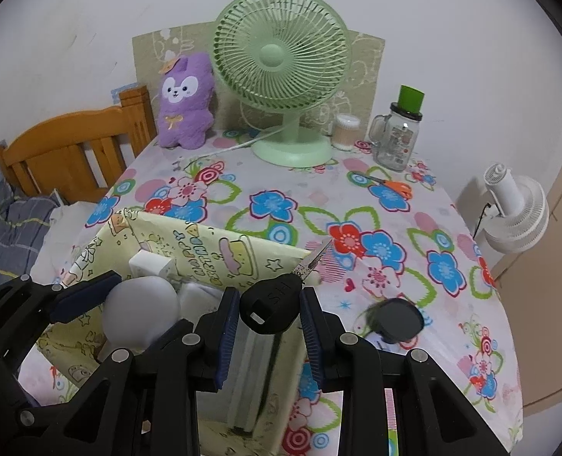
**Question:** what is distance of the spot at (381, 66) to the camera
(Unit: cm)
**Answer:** around 42.3 cm

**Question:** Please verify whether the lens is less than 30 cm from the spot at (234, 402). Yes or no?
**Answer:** yes

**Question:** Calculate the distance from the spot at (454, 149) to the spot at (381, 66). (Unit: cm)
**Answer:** around 34.9 cm

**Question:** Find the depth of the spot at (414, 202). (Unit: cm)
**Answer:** around 39.3 cm

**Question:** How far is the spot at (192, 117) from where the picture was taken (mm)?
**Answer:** around 428 mm

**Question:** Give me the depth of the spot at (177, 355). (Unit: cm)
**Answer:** around 6.6 cm

